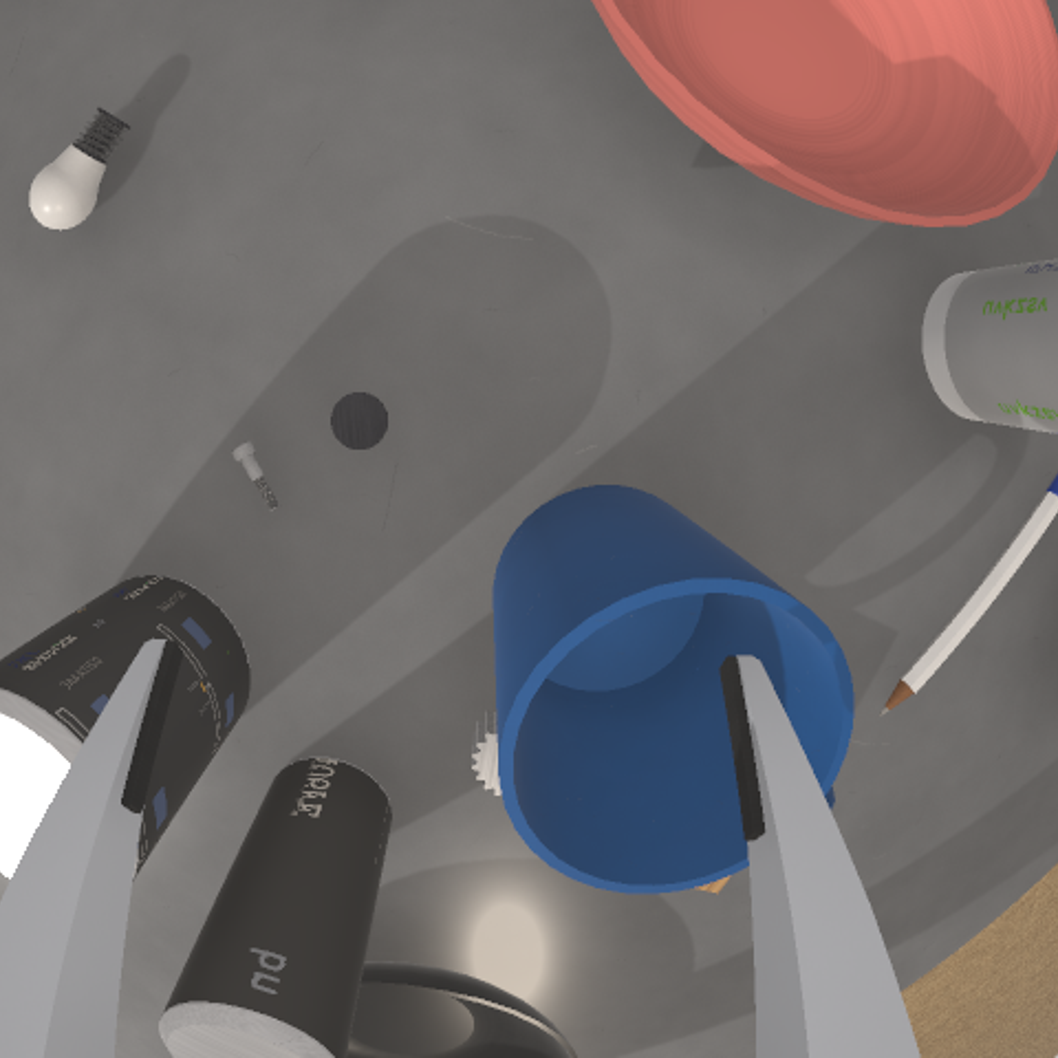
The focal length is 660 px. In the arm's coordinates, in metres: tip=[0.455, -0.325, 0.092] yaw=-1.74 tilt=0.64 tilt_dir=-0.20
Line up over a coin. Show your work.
Coin: pixel (360, 419)
Going straight down, the gripper lands at: (462, 528)
Error right in the image ≈ -0.036 m
Error up in the image ≈ 0.038 m
Image right, in the arm's axes = (cos(yaw), sin(yaw)) = (cos(-1.74), sin(-1.74)) = (-0.168, -0.986)
Image up, in the arm's axes = (-sin(yaw), cos(yaw)) = (0.986, -0.168)
Move = error right * image right + error up * image up = -0.036 * (-0.168, -0.986) + 0.038 * (0.986, -0.168) = (0.044, 0.029) m
Goal = tip + move = (0.455, -0.325) + (0.044, 0.029) = (0.499, -0.296) m
Distance to move = sqrt(0.044^2 + 0.029^2) = 0.053 m
Already lined up (within 0.02 m)? 0.053 >= 0.02, so no
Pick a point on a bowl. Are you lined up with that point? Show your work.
Bowl: pixel (862, 95)
Going straight down, the gripper lands at: (462, 528)
Error right in the image ≈ 0.152 m
Error up in the image ≈ 0.176 m
Image right, in the arm's axes = (cos(yaw), sin(yaw)) = (cos(-1.74), sin(-1.74)) = (-0.168, -0.986)
Image up, in the arm's axes = (-sin(yaw), cos(yaw)) = (0.986, -0.168)
Move = error right * image right + error up * image up = 0.152 * (-0.168, -0.986) + 0.176 * (0.986, -0.168) = (0.148, -0.179) m
Goal = tip + move = (0.455, -0.325) + (0.148, -0.179) = (0.603, -0.504) m
Distance to move = sqrt(0.148^2 + (-0.179)^2) = 0.232 m
Lined up (within 0.02 m)? 0.232 >= 0.02, so no
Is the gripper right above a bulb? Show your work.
Bulb: pixel (76, 175)
Going straight down, the gripper lands at: (462, 528)
Error right in the image ≈ -0.140 m
Error up in the image ≈ 0.131 m
Image right, in the arm's axes = (cos(yaw), sin(yaw)) = (cos(-1.74), sin(-1.74)) = (-0.168, -0.986)
Image up, in the arm's axes = (-sin(yaw), cos(yaw)) = (0.986, -0.168)
Move = error right * image right + error up * image up = -0.140 * (-0.168, -0.986) + 0.131 * (0.986, -0.168) = (0.153, 0.116) m
Goal = tip + move = (0.455, -0.325) + (0.153, 0.116) = (0.608, -0.209) m
Distance to move = sqrt(0.153^2 + 0.116^2) = 0.192 m
Lined up (within 0.02 m)? 0.192 >= 0.02, so no
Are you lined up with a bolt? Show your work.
Bolt: pixel (254, 472)
Going straight down, the gripper lands at: (462, 528)
Error right in the image ≈ -0.073 m
Error up in the image ≈ 0.020 m
Image right, in the arm's axes = (cos(yaw), sin(yaw)) = (cos(-1.74), sin(-1.74)) = (-0.168, -0.986)
Image up, in the arm's axes = (-sin(yaw), cos(yaw)) = (0.986, -0.168)
Move = error right * image right + error up * image up = -0.073 * (-0.168, -0.986) + 0.020 * (0.986, -0.168) = (0.032, 0.069) m
Goal = tip + move = (0.455, -0.325) + (0.032, 0.069) = (0.487, -0.256) m
Distance to move = sqrt(0.032^2 + 0.069^2) = 0.076 m
Lined up (within 0.02 m)? 0.076 >= 0.02, so no
